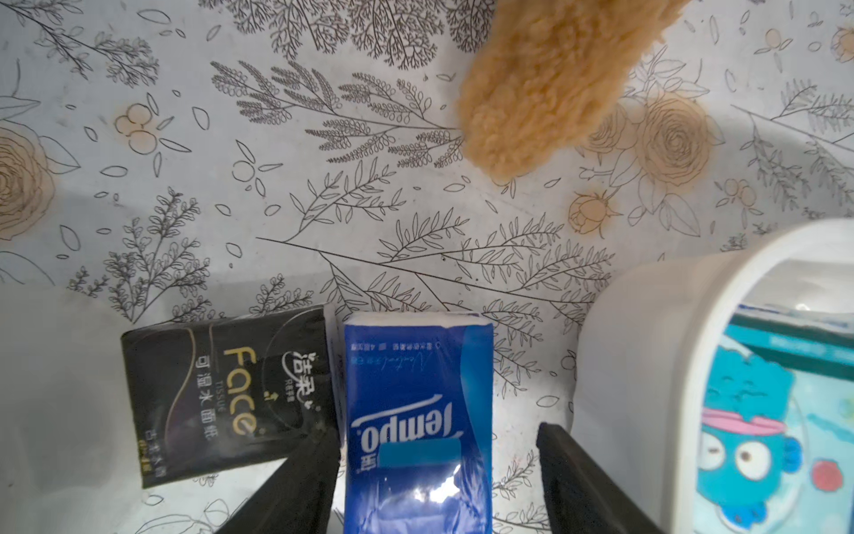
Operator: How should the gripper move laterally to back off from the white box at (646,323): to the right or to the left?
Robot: left
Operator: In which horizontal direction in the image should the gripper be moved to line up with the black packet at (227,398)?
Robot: left
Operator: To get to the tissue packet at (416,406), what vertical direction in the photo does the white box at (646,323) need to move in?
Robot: down
